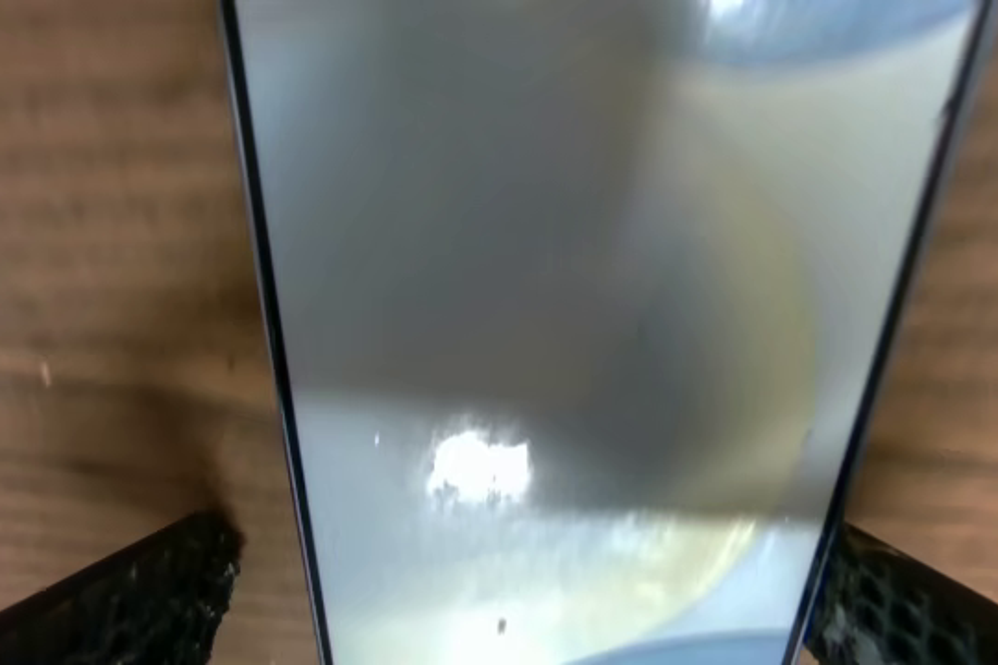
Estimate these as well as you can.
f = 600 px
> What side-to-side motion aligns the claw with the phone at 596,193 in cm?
Right by 1.0cm
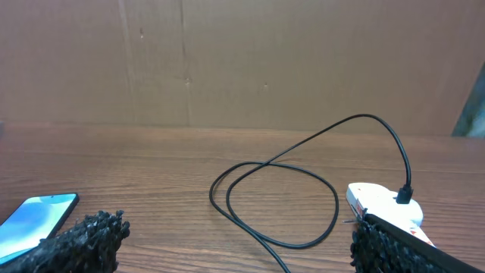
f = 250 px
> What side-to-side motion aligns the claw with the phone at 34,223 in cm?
Left by 27.5cm
